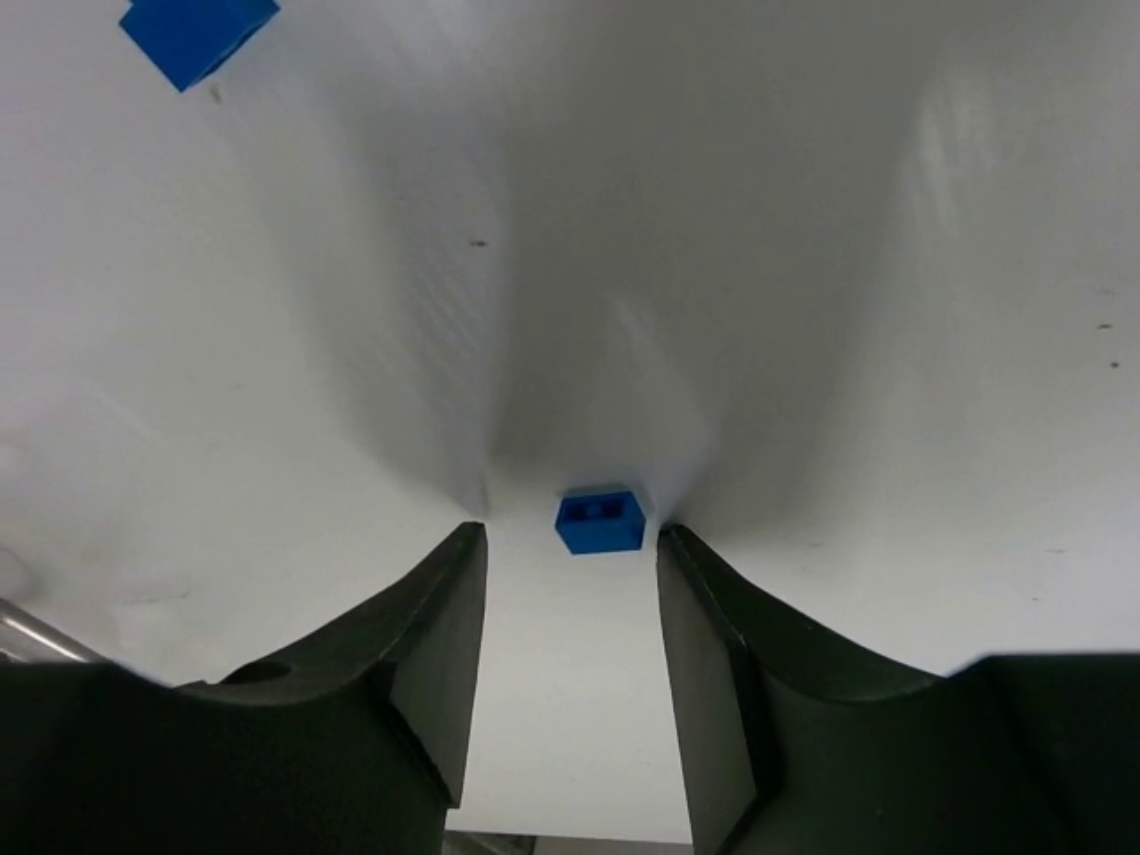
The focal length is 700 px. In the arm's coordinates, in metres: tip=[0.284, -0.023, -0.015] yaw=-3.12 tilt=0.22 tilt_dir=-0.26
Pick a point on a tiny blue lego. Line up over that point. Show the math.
Tiny blue lego: at (595, 524)
Spot straight below the gripper: (569, 538)
Gap right in the image ≈ 0.006 m
Gap up in the image ≈ 0.011 m
Image right, in the arm's axes = (cos(yaw), sin(yaw)) = (cos(-3.12), sin(-3.12)) = (-1.000, -0.022)
Image up, in the arm's axes = (-sin(yaw), cos(yaw)) = (0.022, -1.000)
Move = gap right × image right + gap up × image up = 0.006 × (-1.000, -0.022) + 0.011 × (0.022, -1.000) = (-0.006, -0.011) m
Goal = tip + move = (0.284, -0.023) + (-0.006, -0.011) = (0.278, -0.034) m
Length of the move = √((-0.006)² + (-0.011)²) = 0.013 m
Lined up before moving (within 0.02 m)? 0.013 < 0.02, so yes
